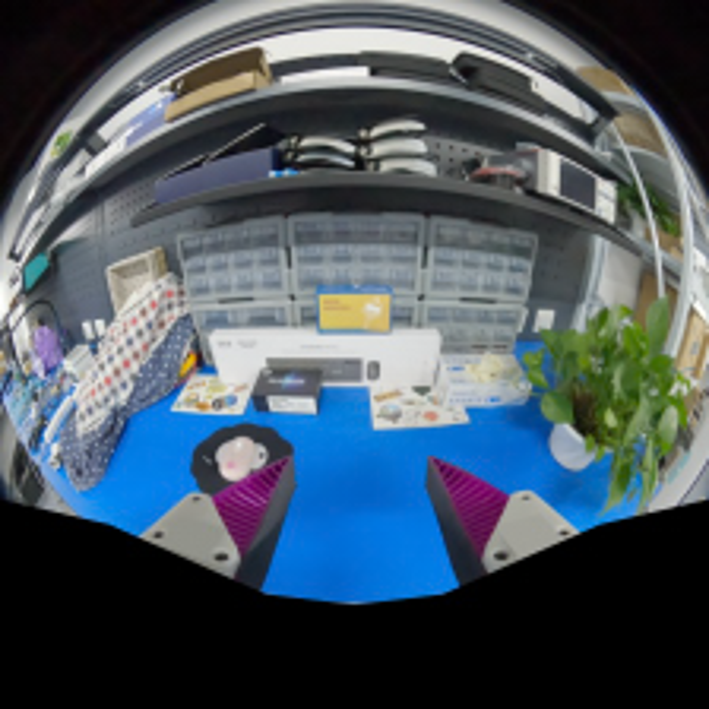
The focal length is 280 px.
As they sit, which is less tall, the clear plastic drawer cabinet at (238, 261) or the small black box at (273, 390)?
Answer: The small black box
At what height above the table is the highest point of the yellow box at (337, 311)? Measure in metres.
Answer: Approximately 0.220 m
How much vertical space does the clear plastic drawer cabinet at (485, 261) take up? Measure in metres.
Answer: Approximately 0.374 m
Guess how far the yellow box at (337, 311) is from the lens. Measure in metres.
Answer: Approximately 0.560 m
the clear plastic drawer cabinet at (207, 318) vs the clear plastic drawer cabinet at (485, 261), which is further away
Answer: The clear plastic drawer cabinet at (207, 318)
